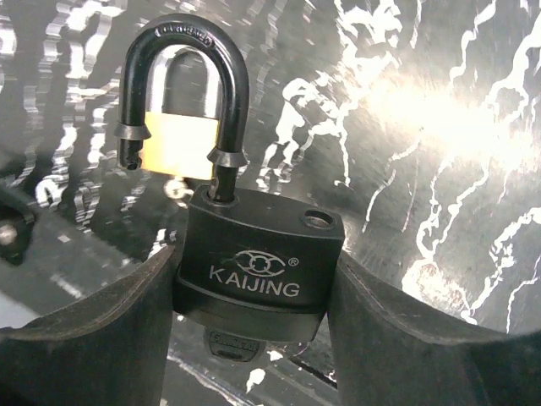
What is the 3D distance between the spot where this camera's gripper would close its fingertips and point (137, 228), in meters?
0.23

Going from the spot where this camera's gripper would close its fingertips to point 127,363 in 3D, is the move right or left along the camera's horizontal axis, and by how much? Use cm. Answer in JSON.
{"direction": "left", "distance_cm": 2.1}

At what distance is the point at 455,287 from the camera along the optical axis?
283mm

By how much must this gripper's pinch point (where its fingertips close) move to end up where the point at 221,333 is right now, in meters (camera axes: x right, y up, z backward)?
(-0.005, -0.030, 0.013)

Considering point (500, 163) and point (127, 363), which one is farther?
point (500, 163)

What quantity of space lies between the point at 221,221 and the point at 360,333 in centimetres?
5.2

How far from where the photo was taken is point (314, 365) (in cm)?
32.1

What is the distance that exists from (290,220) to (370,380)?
52mm

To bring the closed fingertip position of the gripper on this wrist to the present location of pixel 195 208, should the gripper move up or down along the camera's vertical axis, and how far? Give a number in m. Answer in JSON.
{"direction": "up", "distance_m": 0.017}

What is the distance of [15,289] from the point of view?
0.40 meters

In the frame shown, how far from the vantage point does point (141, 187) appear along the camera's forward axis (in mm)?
338

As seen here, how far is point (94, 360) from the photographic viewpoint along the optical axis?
69mm

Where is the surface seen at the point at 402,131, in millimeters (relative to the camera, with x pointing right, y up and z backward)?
(98, 53, -277)

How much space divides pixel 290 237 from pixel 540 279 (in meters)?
0.25

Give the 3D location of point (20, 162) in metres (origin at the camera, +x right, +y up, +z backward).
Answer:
(-0.261, 0.042, -0.371)

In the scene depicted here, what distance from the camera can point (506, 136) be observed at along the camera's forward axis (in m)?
0.26

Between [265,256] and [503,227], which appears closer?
[265,256]

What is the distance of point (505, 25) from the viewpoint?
25.2cm

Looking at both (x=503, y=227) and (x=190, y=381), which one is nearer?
(x=503, y=227)

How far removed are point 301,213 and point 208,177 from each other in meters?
0.19

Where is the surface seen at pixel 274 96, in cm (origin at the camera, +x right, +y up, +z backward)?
(0.3, 8.6, -29.6)

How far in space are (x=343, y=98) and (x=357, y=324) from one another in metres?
0.22

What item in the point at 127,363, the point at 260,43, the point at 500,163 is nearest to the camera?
the point at 127,363

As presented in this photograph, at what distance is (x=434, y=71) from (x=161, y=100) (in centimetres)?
21.9

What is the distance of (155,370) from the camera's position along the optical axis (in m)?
0.11

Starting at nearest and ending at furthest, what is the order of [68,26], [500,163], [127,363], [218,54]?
[127,363]
[218,54]
[500,163]
[68,26]

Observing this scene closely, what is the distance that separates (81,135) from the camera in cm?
34.7
